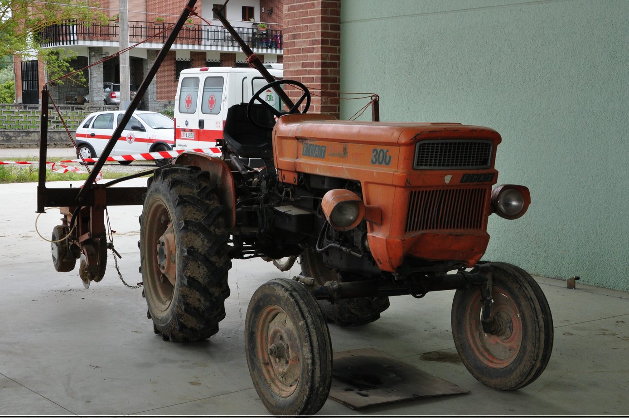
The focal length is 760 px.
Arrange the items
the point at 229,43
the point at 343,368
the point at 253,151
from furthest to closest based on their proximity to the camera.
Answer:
the point at 229,43
the point at 253,151
the point at 343,368

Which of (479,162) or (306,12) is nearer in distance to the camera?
(479,162)

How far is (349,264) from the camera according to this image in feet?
12.9

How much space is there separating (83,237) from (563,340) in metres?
3.45

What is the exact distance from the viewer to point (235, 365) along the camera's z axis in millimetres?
4403

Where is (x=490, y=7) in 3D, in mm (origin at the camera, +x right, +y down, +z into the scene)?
(1598, -1837, 6890)

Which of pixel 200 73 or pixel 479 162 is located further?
pixel 200 73

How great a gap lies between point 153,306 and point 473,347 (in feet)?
6.81

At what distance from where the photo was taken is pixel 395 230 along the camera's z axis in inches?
139

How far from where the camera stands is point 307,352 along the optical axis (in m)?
3.40

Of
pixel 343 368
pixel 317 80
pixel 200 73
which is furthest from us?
pixel 200 73

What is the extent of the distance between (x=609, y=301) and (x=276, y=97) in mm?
8519

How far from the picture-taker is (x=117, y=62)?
35917mm

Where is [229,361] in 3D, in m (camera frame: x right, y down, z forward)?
(-0.49, 0.89, 4.47)

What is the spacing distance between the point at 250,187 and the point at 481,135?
70.4 inches

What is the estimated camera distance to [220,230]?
4.52 metres

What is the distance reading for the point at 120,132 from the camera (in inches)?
210

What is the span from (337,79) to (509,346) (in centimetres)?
514

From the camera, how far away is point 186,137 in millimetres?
14590

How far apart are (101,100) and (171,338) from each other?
103 ft

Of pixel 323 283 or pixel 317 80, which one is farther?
pixel 317 80

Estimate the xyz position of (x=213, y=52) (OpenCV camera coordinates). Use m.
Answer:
(-4.89, -7.60, 36.99)

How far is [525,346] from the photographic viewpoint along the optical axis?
12.7 feet
